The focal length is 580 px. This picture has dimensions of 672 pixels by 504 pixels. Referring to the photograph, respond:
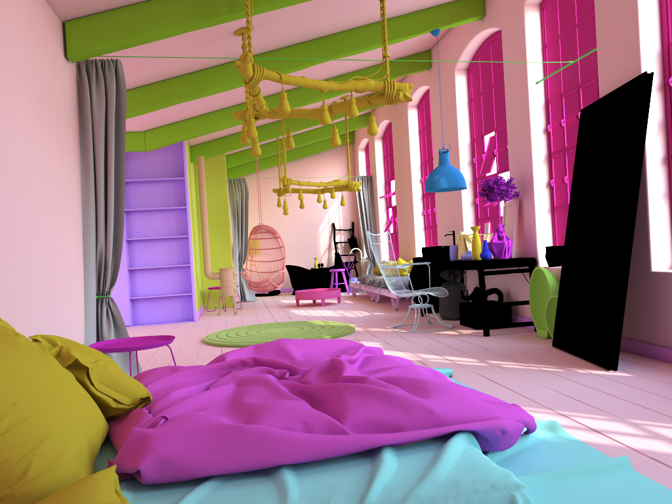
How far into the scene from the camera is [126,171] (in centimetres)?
948

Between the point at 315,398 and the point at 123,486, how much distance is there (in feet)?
2.82

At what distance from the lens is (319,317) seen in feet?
29.6

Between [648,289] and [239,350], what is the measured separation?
3354 millimetres

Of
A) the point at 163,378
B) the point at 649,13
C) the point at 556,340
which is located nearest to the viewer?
the point at 163,378

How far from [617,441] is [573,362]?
1.91 m

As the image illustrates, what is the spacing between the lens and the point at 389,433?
88.0 inches

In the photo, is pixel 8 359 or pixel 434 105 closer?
pixel 8 359

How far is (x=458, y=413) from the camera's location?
7.93ft

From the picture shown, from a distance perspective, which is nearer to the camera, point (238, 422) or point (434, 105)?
point (238, 422)

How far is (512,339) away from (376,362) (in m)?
3.18

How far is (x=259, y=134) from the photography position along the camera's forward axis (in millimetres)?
10823

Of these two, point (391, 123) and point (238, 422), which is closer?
point (238, 422)

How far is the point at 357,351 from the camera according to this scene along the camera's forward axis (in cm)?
321

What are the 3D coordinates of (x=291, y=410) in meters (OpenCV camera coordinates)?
(-0.18, 0.60, 2.28)

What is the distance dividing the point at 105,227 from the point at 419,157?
6.88 meters

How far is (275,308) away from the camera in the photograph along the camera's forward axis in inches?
432

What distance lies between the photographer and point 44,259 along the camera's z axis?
12.4ft

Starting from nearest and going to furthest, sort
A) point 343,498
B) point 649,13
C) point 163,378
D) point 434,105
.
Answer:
point 343,498
point 163,378
point 649,13
point 434,105

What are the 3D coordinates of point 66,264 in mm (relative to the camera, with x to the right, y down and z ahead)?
(-1974, 45, 4264)

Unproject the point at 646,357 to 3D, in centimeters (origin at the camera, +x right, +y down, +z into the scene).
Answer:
(253, 80, 473)

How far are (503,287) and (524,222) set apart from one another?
1007 mm

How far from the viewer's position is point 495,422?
244 centimetres
